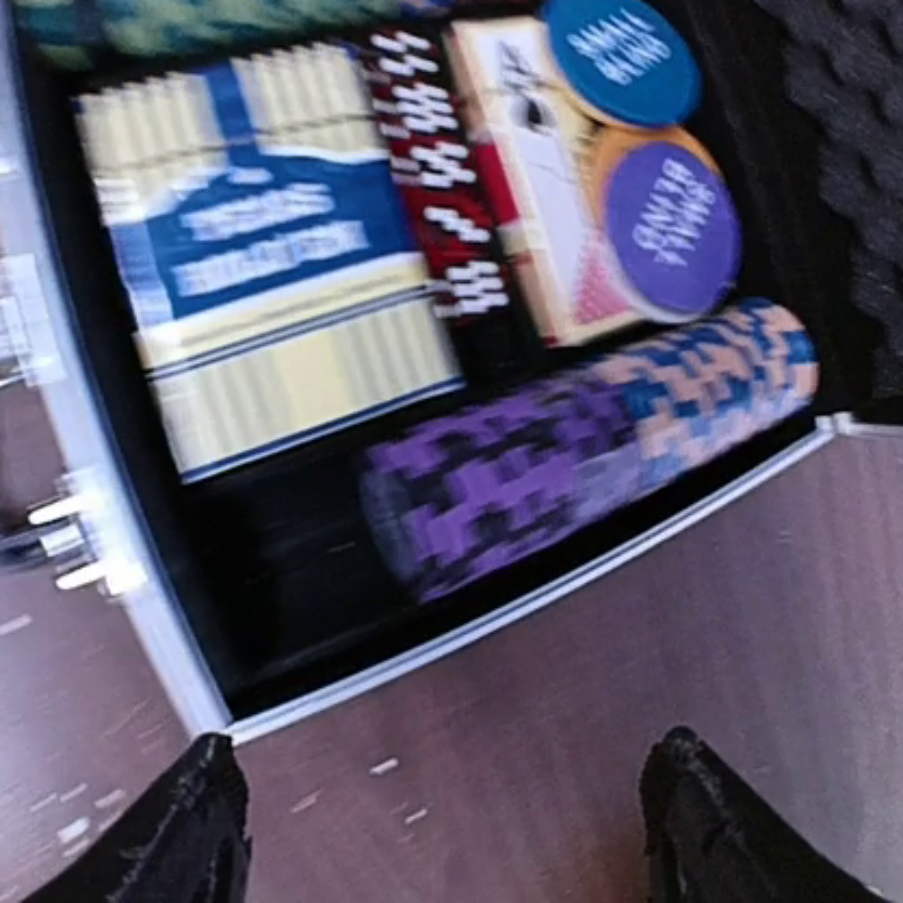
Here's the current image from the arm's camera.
Prompt: If a tool sits on the left side of the metal handle @ 18,544 in the camera's view and pushes it sideways, will the metal handle @ 18,544 move away from the gripper?
Response: No

Prompt: Suppose the metal handle @ 18,544 gets flicked horizontally so it crosses the whole picture before leaving. Does it go right or left?
Response: Right

